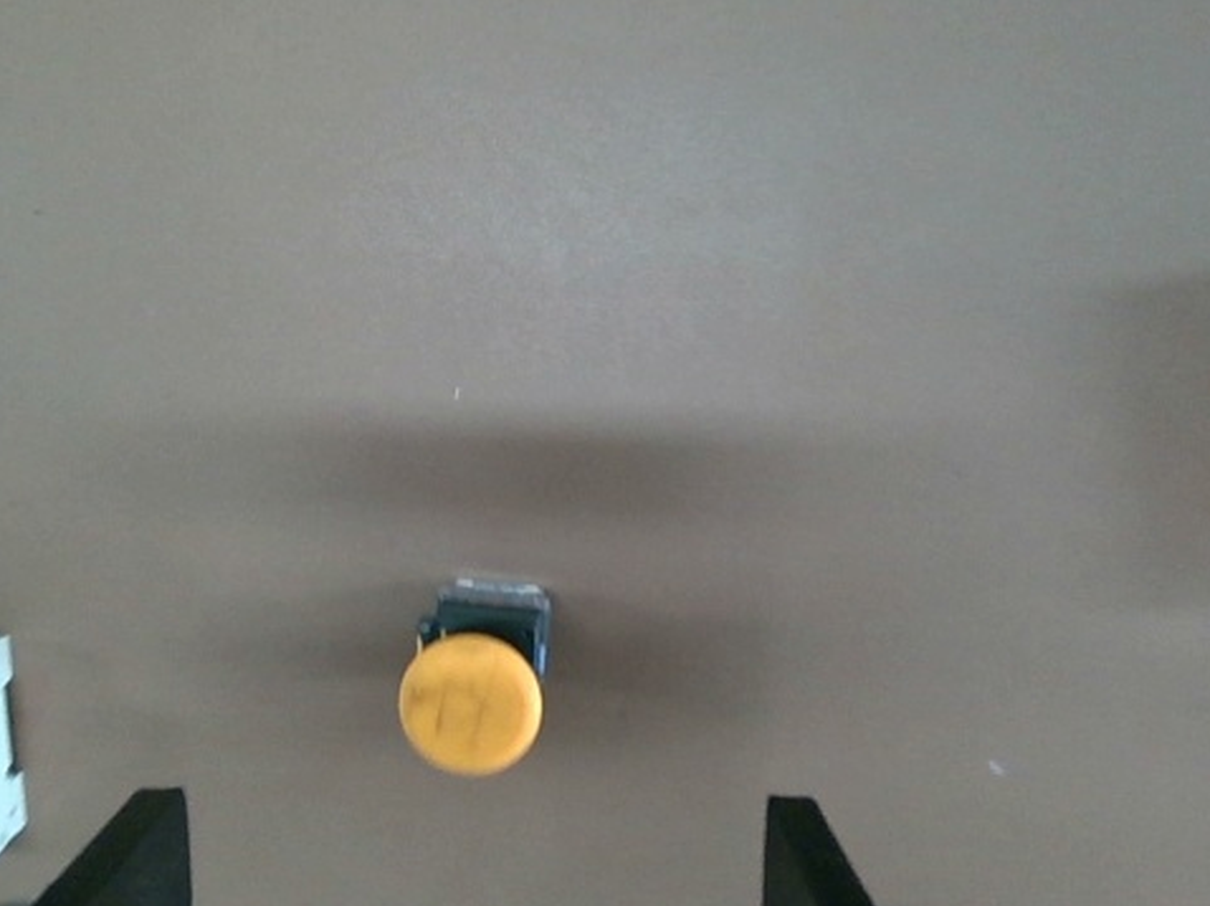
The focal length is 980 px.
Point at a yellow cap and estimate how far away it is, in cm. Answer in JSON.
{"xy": [469, 699], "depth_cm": 26.4}
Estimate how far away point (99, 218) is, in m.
0.328
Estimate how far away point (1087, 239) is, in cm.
31.9
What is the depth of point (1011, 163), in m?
0.317
